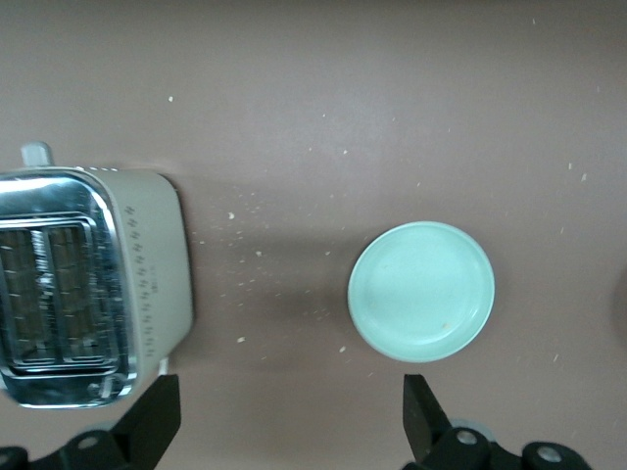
Operator: If a hand at the photo's centre retreats from the toaster, does it go right or left?
Robot: Right.
Operator: Which way must the camera pan, right or left, for the toaster to arrive at the middle of the frame?
Robot: Left.
Operator: Which half of the photo could you skip when looking for the plate located at (421,284), left or right?
Robot: Left.
